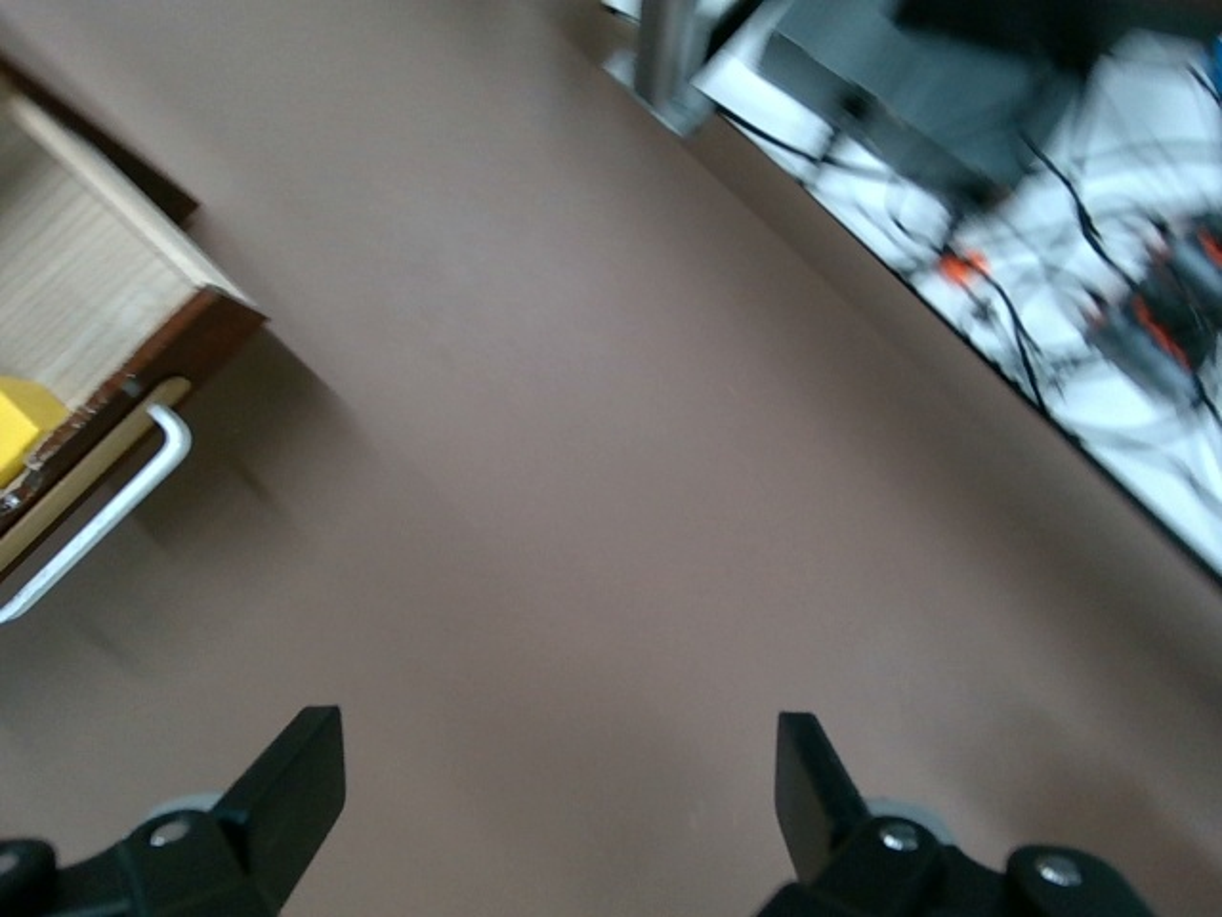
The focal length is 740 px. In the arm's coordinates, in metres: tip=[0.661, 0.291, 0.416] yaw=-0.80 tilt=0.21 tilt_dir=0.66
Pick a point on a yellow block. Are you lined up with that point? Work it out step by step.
Yellow block: at (31, 411)
Going straight down, the gripper lands at: (586, 585)
Offset right in the image ≈ -0.316 m
Offset up in the image ≈ 0.118 m
Image right, in the arm's axes = (cos(yaw), sin(yaw)) = (cos(-0.80), sin(-0.80)) = (0.697, -0.717)
Image up, in the arm's axes = (-sin(yaw), cos(yaw)) = (0.717, 0.697)
Move = offset right × image right + offset up × image up = -0.316 × (0.697, -0.717) + 0.118 × (0.717, 0.697) = (-0.136, 0.309) m
Goal = tip + move = (0.661, 0.291) + (-0.136, 0.309) = (0.525, 0.600) m
Length of the move = √((-0.136)² + 0.309²) = 0.338 m
Lined up (within 0.02 m)? 0.338 ≥ 0.02, so no
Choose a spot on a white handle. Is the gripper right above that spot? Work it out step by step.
White handle: at (176, 447)
Going straight down, the gripper lands at: (586, 585)
Offset right in the image ≈ -0.245 m
Offset up in the image ≈ 0.097 m
Image right, in the arm's axes = (cos(yaw), sin(yaw)) = (cos(-0.80), sin(-0.80)) = (0.697, -0.717)
Image up, in the arm's axes = (-sin(yaw), cos(yaw)) = (0.717, 0.697)
Move = offset right × image right + offset up × image up = -0.245 × (0.697, -0.717) + 0.097 × (0.717, 0.697) = (-0.101, 0.243) m
Goal = tip + move = (0.661, 0.291) + (-0.101, 0.243) = (0.560, 0.534) m
Length of the move = √((-0.101)² + 0.243²) = 0.263 m
Lined up (within 0.02 m)? 0.263 ≥ 0.02, so no
